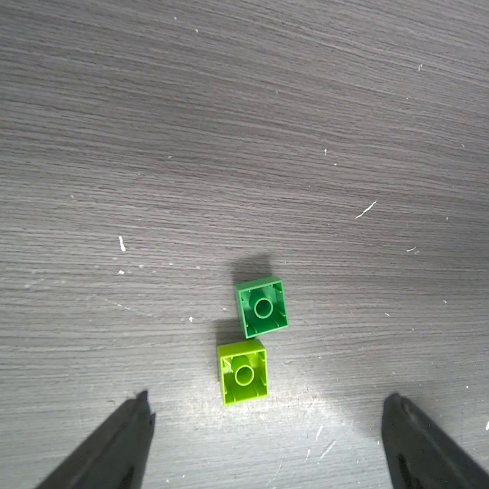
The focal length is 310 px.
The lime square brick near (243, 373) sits 5 inches from the gripper's fingertips.
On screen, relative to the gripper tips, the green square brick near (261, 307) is higher.
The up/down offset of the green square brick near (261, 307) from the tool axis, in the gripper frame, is 2 inches down.
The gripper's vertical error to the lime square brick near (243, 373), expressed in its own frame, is 3 inches down.
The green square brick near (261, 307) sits 5 inches from the gripper's fingertips.
